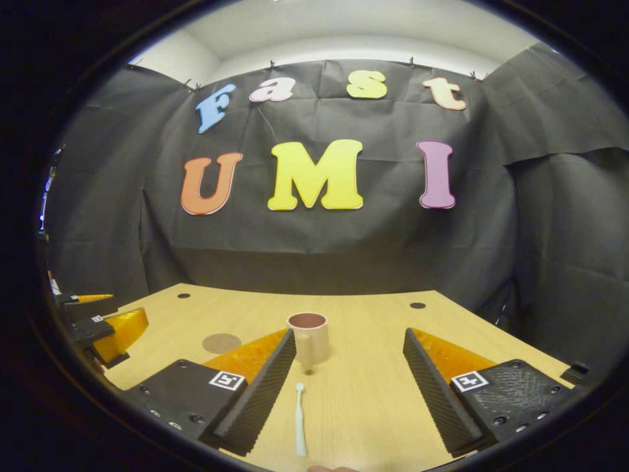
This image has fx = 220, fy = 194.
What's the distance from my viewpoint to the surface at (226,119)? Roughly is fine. ~0.81 metres.
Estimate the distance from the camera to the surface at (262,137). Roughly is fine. ~0.79 metres.
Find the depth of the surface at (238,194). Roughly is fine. ~0.78 metres.
